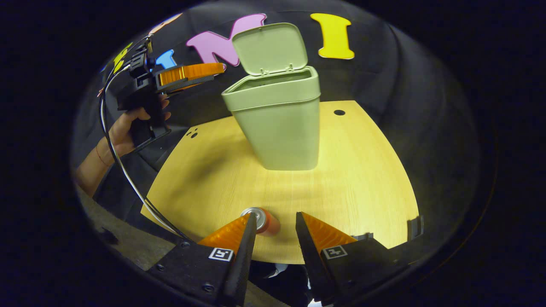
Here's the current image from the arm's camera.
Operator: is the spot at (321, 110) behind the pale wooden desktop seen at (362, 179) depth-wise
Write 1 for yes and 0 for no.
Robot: 1
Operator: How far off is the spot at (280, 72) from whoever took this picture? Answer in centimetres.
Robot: 32.1 centimetres
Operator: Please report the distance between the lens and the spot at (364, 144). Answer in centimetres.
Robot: 37.1 centimetres
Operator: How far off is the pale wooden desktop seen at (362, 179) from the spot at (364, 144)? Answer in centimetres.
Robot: 14.6 centimetres
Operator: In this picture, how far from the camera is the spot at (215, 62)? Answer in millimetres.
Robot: 410 millimetres
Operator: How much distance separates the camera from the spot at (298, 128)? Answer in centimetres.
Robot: 26.2 centimetres
